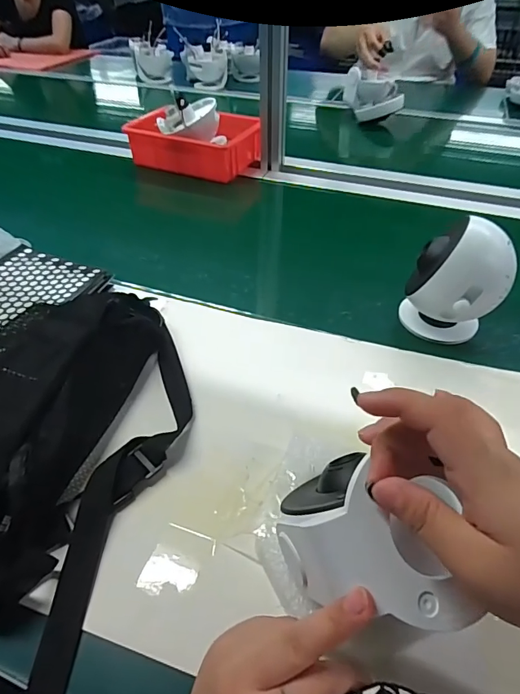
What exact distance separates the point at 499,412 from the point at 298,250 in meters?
0.68

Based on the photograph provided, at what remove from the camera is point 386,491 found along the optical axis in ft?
0.68

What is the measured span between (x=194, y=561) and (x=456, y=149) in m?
1.46

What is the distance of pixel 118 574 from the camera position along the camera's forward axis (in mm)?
315

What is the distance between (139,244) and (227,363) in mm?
1327

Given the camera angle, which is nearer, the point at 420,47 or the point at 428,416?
the point at 428,416

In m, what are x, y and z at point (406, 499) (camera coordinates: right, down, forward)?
(0.069, 0.072, 0.200)

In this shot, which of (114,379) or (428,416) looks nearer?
(428,416)

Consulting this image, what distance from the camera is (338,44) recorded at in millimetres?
1211

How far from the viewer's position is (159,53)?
129.0 cm

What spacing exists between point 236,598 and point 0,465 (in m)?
0.20

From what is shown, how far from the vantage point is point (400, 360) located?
472 millimetres

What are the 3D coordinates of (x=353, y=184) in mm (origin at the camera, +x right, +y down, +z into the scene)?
(191, -330, 867)

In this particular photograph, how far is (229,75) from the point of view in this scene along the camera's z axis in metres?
1.33

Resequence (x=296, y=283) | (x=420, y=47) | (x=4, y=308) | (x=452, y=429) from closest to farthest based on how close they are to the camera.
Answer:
(x=452, y=429), (x=4, y=308), (x=296, y=283), (x=420, y=47)

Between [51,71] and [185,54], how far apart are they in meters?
0.49

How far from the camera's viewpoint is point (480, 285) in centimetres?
43.3

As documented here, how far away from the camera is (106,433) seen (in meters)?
0.40

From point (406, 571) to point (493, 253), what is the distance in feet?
1.15

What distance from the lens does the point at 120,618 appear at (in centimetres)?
29.9

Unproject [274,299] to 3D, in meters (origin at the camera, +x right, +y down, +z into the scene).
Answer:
(0.038, -0.121, 1.078)

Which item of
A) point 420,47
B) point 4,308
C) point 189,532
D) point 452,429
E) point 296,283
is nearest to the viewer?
point 452,429

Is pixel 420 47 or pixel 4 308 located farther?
pixel 420 47
